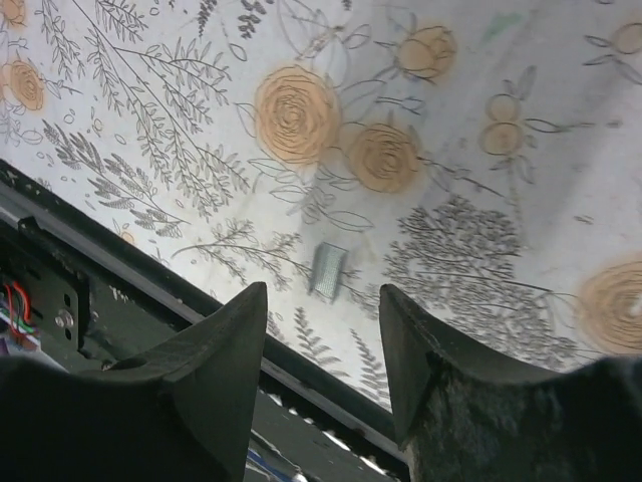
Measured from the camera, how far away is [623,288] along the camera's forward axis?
0.134 metres

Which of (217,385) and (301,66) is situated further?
(301,66)

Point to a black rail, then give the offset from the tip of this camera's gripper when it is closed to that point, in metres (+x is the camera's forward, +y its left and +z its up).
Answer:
[121,290], offset (0.109, 0.134, -0.011)

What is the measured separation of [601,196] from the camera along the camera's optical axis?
12.7 cm

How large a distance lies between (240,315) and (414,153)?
0.088 m

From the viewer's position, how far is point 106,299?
10.58 inches

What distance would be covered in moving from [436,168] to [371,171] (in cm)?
2.5

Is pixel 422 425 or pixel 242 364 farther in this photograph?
pixel 242 364

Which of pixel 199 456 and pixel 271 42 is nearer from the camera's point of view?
pixel 199 456

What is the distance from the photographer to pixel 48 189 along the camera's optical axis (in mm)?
252

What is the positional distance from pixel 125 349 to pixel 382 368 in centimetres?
19.3

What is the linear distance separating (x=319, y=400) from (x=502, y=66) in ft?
0.616

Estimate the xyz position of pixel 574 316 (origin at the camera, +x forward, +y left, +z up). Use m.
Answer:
(0.145, -0.093, -0.026)

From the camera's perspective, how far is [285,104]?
0.530 feet

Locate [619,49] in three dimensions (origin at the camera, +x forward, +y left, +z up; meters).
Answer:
(0.112, -0.085, 0.057)

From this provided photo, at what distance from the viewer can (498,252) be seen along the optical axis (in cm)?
14.8

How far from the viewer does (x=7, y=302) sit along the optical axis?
12.13 inches

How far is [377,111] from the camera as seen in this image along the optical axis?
14.7 cm
